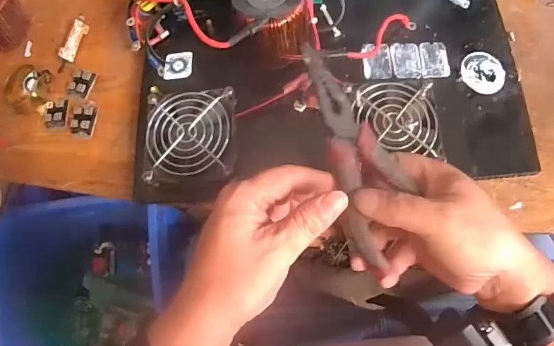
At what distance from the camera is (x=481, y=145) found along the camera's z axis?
0.379m

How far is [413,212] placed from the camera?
24.5cm

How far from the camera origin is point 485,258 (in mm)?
235

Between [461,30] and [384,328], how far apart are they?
36.1 centimetres

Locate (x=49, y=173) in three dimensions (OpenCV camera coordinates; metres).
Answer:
(-0.236, 0.002, 0.403)

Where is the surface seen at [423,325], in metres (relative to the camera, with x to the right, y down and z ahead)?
(0.178, 0.195, 0.502)

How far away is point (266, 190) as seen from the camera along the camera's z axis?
0.266m

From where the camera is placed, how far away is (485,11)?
0.413 m

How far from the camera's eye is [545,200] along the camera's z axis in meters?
0.379

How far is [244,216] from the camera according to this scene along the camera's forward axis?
0.253m

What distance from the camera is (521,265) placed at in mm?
234

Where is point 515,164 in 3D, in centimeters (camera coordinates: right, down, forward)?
(22.6, -0.7, 37.1)

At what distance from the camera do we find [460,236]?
9.20 inches
